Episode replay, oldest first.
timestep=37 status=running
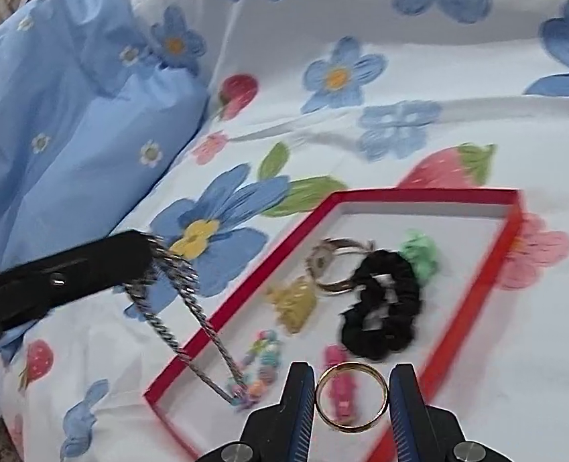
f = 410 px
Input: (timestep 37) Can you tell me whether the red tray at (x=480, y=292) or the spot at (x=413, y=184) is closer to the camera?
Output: The red tray at (x=480, y=292)
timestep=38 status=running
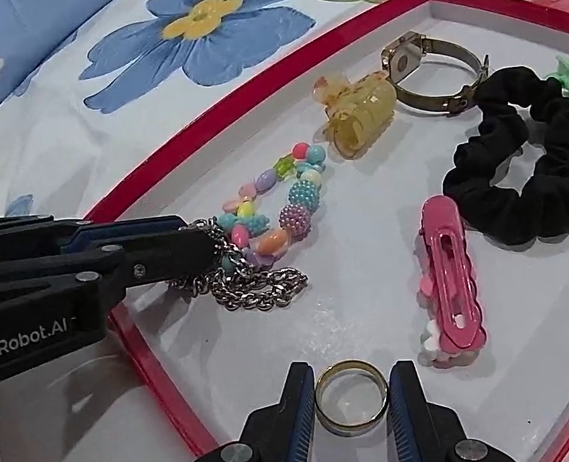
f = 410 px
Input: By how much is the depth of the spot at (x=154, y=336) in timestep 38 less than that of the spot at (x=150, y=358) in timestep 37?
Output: 23.2 cm
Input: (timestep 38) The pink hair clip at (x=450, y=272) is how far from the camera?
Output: ~12.9 cm
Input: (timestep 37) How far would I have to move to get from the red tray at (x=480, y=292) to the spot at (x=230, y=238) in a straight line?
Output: ~32.2 cm
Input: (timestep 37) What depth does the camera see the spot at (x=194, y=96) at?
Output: ~80.7 cm
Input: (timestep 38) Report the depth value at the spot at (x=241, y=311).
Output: ~16.0 cm
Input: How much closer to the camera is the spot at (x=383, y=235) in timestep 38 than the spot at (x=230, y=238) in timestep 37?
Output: 34.1 cm
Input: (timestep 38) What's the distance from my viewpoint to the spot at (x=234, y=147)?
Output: ~22.8 cm
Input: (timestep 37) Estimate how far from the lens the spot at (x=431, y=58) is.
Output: ~50.1 cm
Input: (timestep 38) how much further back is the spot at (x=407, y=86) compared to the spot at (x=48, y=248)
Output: ~6.2 cm
